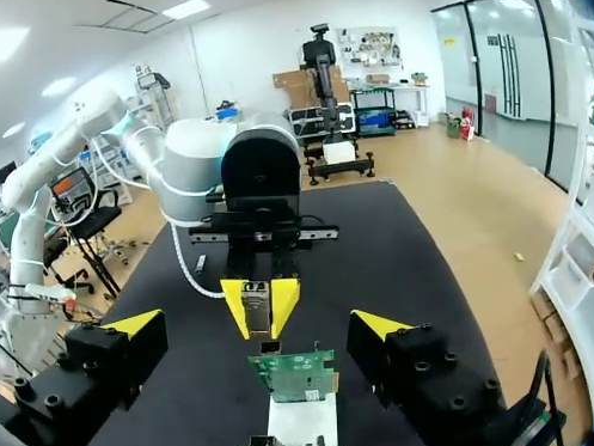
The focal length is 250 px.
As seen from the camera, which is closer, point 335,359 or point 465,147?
point 335,359

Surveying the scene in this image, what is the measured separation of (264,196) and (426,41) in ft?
15.91

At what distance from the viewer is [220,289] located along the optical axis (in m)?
0.44

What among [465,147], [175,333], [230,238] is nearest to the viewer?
[230,238]

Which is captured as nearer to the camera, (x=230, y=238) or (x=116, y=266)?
(x=230, y=238)

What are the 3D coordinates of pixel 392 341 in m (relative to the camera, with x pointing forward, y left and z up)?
(0.073, -0.033, -0.039)

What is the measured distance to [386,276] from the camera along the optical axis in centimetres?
40.3

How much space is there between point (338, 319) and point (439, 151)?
3.15 metres

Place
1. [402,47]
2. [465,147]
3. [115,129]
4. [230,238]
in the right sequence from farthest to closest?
1. [402,47]
2. [465,147]
3. [115,129]
4. [230,238]

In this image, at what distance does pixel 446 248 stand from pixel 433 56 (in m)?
3.86

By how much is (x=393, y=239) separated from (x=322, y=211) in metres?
0.20

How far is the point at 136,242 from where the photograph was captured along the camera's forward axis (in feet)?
7.09

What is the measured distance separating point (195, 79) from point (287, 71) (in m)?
1.47

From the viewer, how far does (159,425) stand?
218 millimetres

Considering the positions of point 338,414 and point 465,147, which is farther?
point 465,147

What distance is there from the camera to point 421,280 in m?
0.38

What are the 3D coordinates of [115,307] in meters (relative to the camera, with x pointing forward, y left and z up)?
(0.420, 0.388, -0.186)

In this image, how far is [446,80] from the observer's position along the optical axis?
3451 mm

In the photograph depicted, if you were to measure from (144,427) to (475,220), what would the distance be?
2099 mm

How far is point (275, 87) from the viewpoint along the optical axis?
338.5 centimetres

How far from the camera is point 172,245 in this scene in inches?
23.37

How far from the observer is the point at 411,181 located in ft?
7.30

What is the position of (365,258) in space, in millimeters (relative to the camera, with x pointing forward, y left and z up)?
(448, -125, -65)
